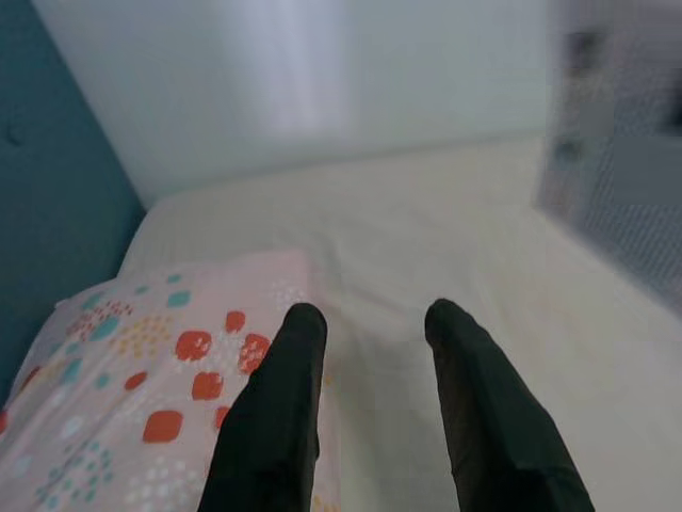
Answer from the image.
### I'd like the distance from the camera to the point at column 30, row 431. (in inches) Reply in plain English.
The point at column 30, row 431 appears at a camera distance of 13.5 in.

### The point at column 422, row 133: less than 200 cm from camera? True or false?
true

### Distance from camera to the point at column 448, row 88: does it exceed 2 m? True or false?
false

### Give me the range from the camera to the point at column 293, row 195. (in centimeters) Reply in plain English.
The point at column 293, row 195 is at a depth of 77.6 cm.

